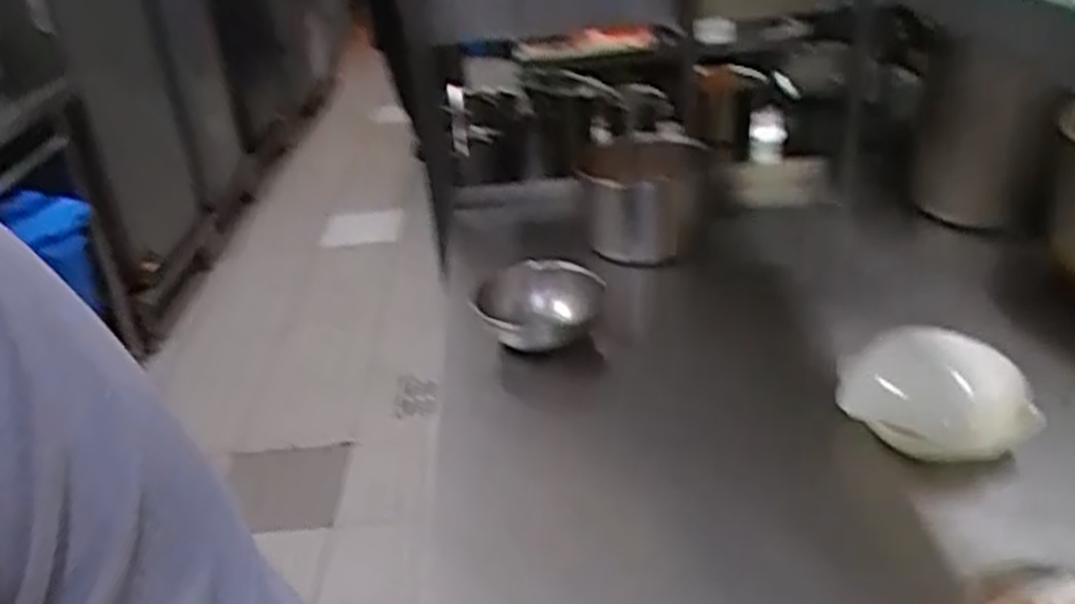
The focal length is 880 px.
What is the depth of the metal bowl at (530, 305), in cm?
108.4
